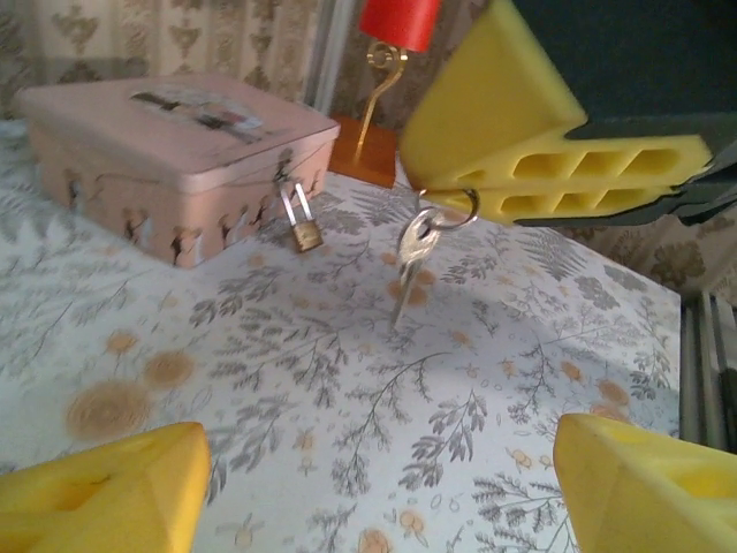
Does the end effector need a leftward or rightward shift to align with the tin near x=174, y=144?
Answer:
left
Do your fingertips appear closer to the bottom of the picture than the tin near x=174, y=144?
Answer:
yes
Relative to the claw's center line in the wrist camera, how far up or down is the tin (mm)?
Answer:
13 mm up
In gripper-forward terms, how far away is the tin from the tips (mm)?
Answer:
287 mm
